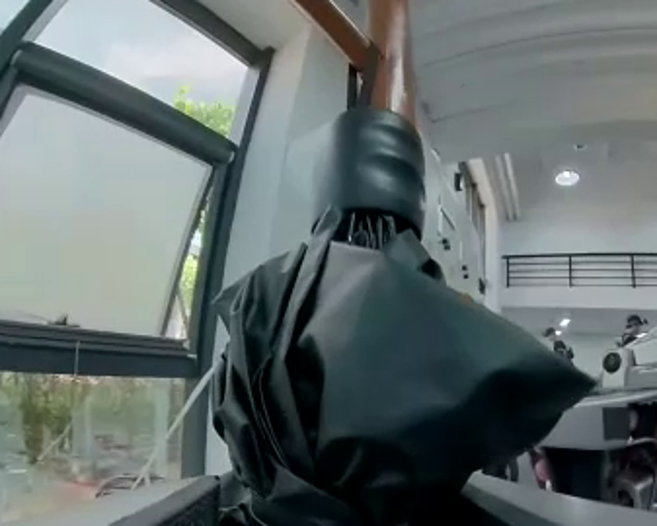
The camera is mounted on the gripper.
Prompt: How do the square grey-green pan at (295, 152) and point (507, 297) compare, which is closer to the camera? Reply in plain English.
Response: I can't tell, because I don't see any square grey-green pan.

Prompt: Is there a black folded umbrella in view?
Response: yes

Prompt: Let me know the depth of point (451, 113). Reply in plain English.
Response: By my estimate, point (451, 113) is 2.08 m from the camera.

